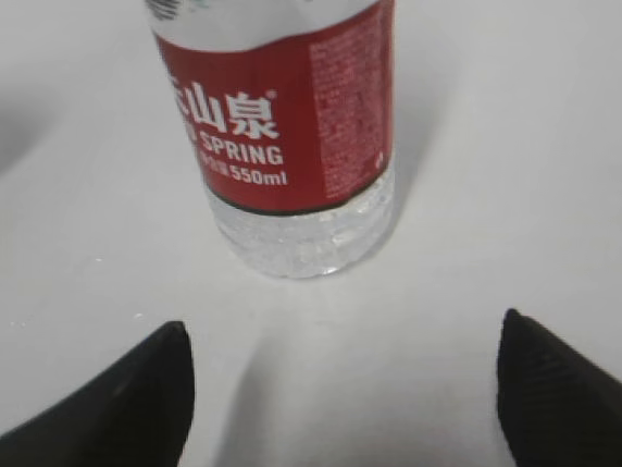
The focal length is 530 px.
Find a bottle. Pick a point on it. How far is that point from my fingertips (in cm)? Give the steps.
Where the fingertips would meet: pixel (345, 353), depth ≈ 12.1 cm
Bottle: pixel (281, 84), depth ≈ 12.3 cm
Forward = object depth − fingertip depth = 12.3 − 12.1 = 0.2 cm
Right of the fingertips ≈ -1.5 cm
Down from the fingertips ≈ -6.1 cm
Straight-line distance = √(forward² + right² + down²) = √(0.2² + (-1.5)² + (-6.1)²) = 6.3 cm
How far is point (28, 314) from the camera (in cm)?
18.3
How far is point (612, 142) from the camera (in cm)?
21.7
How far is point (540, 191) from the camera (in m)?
0.202
